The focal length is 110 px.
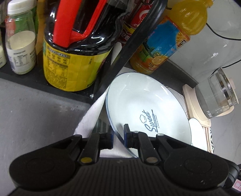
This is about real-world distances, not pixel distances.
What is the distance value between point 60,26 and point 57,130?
0.458 feet

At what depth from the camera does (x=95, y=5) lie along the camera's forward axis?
0.244 feet

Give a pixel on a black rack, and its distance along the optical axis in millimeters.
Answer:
(45,84), 143 millimeters

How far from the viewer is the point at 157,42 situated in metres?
0.212

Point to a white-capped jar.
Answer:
(21, 45)

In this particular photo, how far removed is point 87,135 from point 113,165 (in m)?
0.096

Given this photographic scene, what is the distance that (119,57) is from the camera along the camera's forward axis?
4.06 inches

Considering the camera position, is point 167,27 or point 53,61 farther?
point 167,27

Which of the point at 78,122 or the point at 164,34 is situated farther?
the point at 164,34

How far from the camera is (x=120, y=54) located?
0.336ft

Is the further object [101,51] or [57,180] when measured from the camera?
[101,51]

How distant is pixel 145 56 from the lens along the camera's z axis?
246 millimetres

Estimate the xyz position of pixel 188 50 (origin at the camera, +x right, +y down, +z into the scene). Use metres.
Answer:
(0.234, -0.169, 0.300)

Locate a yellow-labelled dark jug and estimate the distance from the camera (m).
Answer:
(72,63), 0.109 m

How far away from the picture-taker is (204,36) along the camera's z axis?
0.761 ft

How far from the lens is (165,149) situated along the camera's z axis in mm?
70

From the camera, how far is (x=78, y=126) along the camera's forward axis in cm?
14.1

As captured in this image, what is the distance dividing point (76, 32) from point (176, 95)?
1.105ft

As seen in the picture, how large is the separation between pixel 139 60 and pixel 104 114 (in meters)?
0.162

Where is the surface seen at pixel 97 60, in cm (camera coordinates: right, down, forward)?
(-2.5, -4.6, 12.2)
